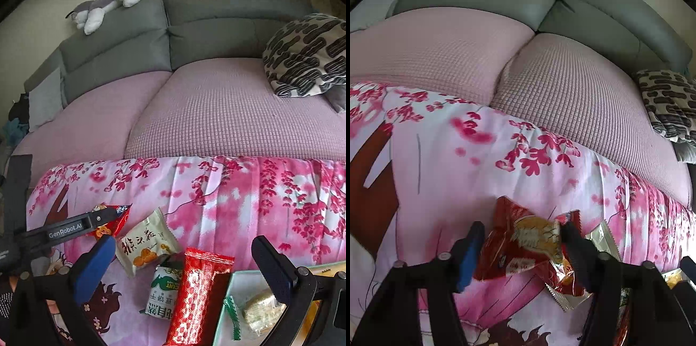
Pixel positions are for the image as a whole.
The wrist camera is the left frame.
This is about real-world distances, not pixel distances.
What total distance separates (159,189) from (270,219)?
0.535 feet

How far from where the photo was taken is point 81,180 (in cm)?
31.7

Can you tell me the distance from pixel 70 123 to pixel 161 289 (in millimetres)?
697

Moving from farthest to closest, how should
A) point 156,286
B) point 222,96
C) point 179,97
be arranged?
point 179,97, point 222,96, point 156,286

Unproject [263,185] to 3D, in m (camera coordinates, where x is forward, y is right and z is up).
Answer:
(0.200, 0.123, -0.016)

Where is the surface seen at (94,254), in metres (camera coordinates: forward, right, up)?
(0.079, -0.047, -0.046)

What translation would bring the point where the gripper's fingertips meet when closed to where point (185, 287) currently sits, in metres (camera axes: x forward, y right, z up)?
(0.005, 0.003, -0.063)

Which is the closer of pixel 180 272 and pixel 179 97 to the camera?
pixel 180 272

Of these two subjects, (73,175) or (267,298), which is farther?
(73,175)

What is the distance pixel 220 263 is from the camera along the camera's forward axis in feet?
0.497

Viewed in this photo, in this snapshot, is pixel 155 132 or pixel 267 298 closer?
pixel 267 298

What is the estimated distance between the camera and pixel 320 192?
163mm

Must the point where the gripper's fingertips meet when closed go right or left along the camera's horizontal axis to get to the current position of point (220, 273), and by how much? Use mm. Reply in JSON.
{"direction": "right", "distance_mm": 41}

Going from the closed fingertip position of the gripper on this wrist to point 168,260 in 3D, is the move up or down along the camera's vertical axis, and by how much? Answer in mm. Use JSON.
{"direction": "down", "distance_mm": 54}

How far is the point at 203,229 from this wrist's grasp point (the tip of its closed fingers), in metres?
0.076

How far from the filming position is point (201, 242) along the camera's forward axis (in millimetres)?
183

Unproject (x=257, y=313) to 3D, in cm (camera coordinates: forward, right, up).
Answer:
(9.4, 7.8, -13.0)

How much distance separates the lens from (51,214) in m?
0.282

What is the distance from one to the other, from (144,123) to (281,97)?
331mm

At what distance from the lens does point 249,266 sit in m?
0.148

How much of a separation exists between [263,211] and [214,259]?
88mm

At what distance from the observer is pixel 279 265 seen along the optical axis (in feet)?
0.206

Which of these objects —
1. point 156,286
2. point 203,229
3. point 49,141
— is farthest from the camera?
point 49,141

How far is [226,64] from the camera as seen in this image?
1.542 ft

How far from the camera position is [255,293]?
11.0cm

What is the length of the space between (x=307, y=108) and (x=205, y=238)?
0.332 m

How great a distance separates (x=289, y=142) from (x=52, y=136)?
0.844 m
